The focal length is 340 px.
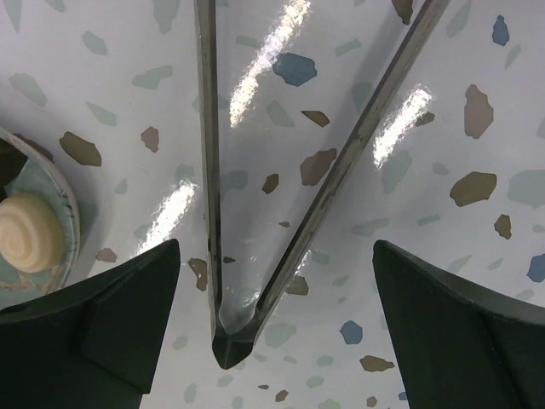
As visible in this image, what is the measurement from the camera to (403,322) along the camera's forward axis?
0.115 m

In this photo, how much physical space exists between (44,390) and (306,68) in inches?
5.27

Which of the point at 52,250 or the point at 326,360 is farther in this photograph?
the point at 326,360

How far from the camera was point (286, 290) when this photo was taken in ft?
0.573

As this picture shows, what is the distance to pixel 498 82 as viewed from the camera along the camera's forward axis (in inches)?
5.47

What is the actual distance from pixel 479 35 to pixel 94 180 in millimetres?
180

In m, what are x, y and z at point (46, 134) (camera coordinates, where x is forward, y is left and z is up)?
(0.152, 0.107, 0.035)

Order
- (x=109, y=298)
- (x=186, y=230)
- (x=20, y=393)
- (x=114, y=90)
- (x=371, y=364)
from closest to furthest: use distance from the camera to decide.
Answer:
(x=20, y=393), (x=109, y=298), (x=114, y=90), (x=186, y=230), (x=371, y=364)

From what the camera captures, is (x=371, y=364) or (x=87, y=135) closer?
(x=87, y=135)

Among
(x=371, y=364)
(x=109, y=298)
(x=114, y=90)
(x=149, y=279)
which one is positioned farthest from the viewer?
(x=371, y=364)

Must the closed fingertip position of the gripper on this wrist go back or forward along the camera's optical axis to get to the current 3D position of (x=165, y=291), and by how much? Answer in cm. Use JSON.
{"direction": "back", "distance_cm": 1.9}

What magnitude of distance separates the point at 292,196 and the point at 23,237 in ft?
0.407

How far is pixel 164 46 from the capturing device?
0.138m

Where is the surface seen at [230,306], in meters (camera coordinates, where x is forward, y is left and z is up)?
(0.179, 0.026, -0.052)

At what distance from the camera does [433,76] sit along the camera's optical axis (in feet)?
0.456

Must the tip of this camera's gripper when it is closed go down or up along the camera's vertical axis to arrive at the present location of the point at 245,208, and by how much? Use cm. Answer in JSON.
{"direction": "up", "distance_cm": 1.9}

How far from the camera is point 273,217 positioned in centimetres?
16.2

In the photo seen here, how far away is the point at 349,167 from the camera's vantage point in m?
0.153

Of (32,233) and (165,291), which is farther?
(32,233)

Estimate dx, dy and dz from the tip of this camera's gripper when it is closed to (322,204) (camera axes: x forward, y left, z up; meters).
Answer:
(0.010, -0.022, 0.020)

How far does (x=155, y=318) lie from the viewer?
120mm

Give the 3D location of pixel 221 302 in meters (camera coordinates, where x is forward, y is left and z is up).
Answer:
(0.178, 0.031, -0.049)

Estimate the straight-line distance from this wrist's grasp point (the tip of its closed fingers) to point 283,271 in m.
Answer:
0.026

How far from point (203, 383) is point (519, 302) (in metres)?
0.175

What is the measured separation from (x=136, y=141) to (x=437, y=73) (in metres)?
0.134

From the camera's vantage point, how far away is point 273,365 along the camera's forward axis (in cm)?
19.1

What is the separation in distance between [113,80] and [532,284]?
223 mm
